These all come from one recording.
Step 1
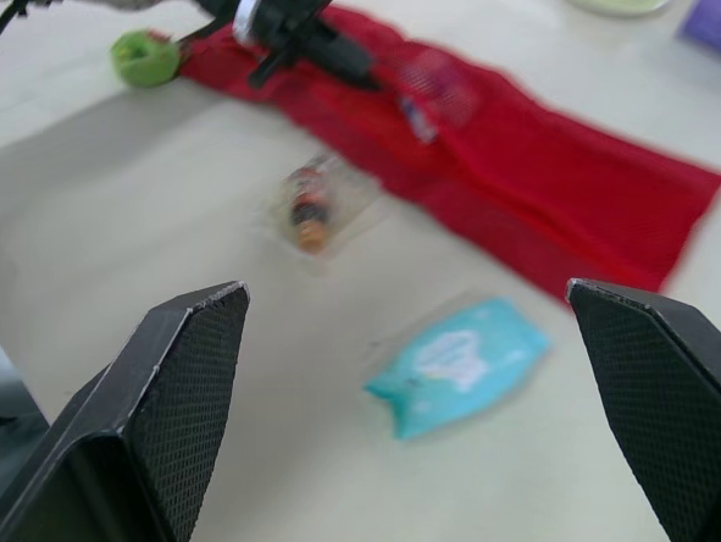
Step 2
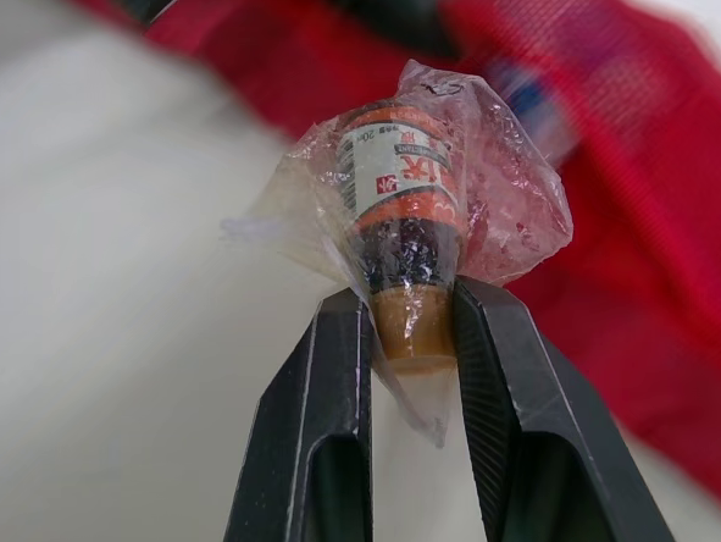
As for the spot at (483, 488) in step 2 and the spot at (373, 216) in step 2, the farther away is the spot at (373, 216) in step 2.
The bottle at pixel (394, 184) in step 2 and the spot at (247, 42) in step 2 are 0.114 metres apart.
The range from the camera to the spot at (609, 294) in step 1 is 0.086 metres.
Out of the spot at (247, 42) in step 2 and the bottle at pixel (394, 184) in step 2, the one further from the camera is the spot at (247, 42) in step 2.
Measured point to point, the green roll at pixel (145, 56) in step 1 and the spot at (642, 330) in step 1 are 0.450 metres apart.
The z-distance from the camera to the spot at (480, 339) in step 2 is 0.074 metres.
